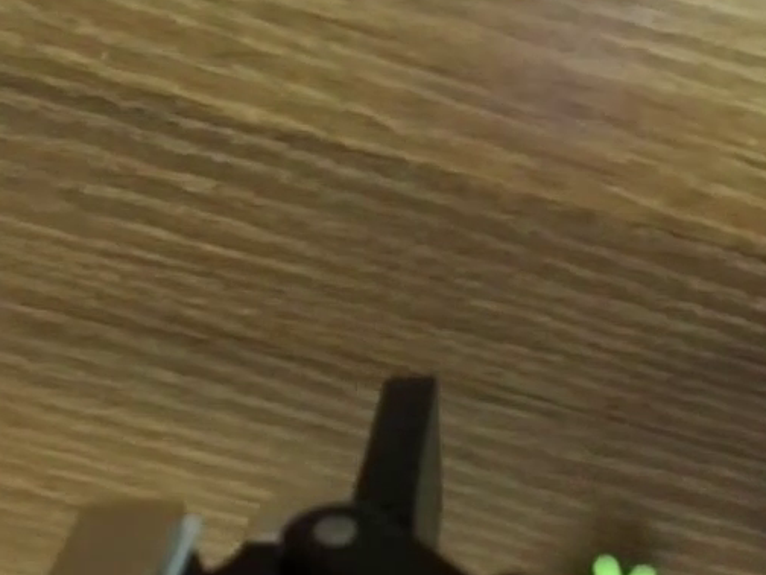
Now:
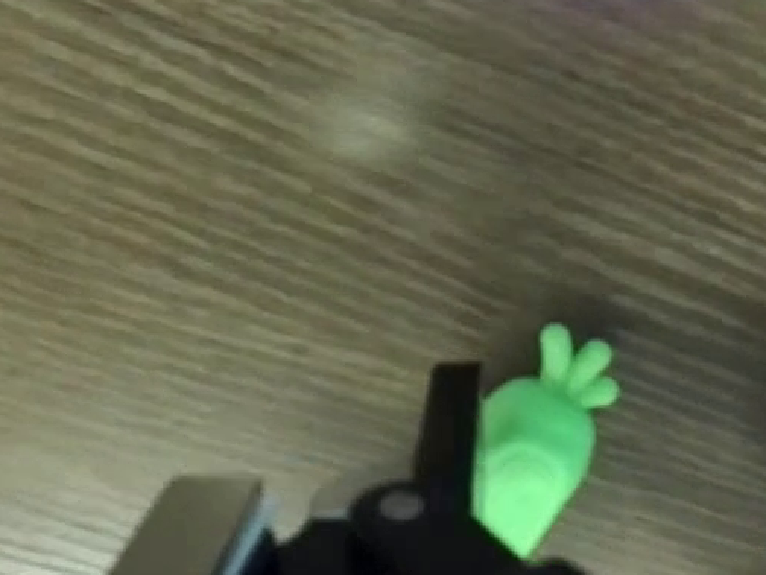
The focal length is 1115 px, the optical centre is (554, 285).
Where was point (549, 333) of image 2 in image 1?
[600, 565]
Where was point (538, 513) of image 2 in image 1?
out of view
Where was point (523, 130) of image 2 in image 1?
[558, 394]
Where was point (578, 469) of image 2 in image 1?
out of view
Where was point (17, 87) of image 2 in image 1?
[132, 410]
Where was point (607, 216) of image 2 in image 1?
[637, 456]
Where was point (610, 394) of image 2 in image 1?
out of view
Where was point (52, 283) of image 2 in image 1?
hidden
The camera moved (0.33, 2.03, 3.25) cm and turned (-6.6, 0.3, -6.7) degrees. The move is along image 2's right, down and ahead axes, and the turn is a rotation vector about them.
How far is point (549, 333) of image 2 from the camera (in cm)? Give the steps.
Same point in image 1: (600, 565)
Lens distortion: small
Corrected for the turn = (600, 565) rotated by (6.6, -0.3, 6.7) degrees = (568, 435)
Shift in y = 435 - 333 = 102 px
Pixels from centre = 435 - 285 = 150 px
Depth = (focal length * move down - pixels from centre * move ahead) / shift = (1115 * 2.03 - 150 * 3.25) / 102 = (2263.45 - 487.5) / 102 = 1775.95 / 102 = 17.4 cm
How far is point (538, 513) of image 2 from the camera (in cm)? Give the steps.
Same point in image 1: out of view, so can't triangulate
Estimated depth ≈ 17.1 cm
